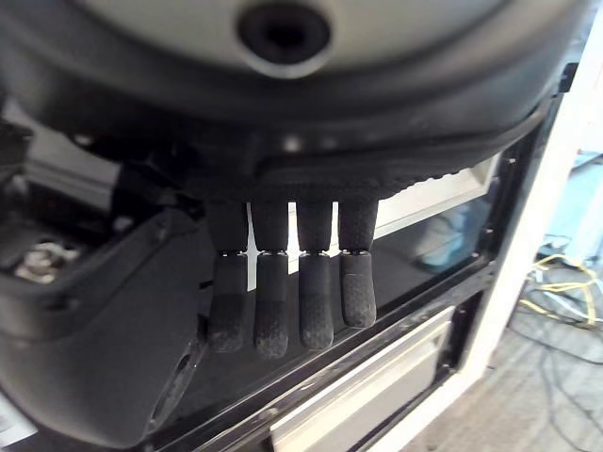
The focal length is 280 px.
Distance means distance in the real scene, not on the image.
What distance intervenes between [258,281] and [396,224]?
175 millimetres

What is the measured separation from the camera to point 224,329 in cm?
11.0

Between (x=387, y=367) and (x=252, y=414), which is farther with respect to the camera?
(x=387, y=367)

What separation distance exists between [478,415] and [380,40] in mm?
951

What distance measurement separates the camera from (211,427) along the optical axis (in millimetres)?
232

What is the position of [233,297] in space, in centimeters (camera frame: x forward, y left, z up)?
(11.8, 2.8, -2.5)

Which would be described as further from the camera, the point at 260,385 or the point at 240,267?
the point at 260,385

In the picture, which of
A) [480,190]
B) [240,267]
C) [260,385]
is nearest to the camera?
[240,267]

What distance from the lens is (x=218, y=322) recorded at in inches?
4.31

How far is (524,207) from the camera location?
0.389 meters

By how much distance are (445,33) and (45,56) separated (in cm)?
6.2

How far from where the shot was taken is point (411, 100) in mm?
50

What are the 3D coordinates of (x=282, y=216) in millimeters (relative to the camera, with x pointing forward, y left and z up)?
(126, 8, 9)

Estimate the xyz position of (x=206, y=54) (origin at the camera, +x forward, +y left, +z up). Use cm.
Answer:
(4.5, 1.5, 2.9)

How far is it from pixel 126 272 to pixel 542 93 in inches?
3.59

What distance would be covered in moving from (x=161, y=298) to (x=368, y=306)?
0.088m

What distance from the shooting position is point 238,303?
0.119 metres

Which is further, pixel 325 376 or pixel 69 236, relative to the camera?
pixel 325 376

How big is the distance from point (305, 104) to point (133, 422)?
8.2cm

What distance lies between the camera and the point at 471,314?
48.9 cm

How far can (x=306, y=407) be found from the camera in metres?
0.289

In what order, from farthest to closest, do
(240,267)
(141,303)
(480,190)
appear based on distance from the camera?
(480,190) > (240,267) > (141,303)

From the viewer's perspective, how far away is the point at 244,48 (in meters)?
0.044
